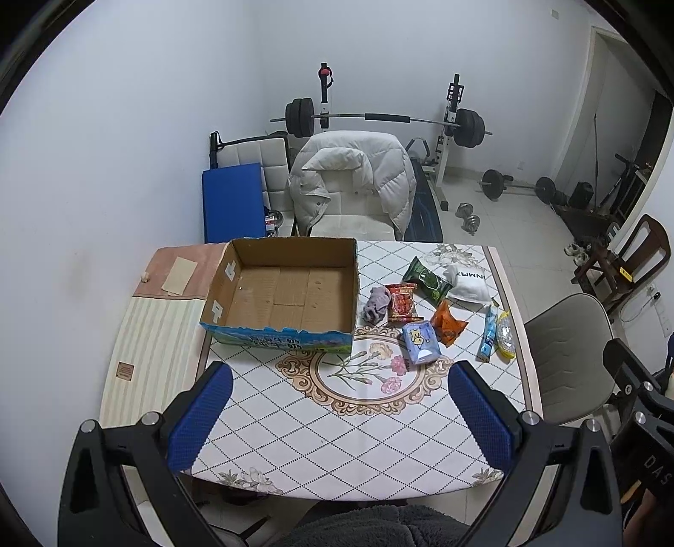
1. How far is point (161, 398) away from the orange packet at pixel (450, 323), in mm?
754 millimetres
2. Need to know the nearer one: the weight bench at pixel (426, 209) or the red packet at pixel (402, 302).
the red packet
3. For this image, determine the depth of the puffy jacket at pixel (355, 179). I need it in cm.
117.5 centimetres
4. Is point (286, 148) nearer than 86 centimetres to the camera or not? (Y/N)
N
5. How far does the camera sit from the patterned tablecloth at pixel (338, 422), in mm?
479 millimetres
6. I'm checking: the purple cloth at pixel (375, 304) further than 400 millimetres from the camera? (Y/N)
Y
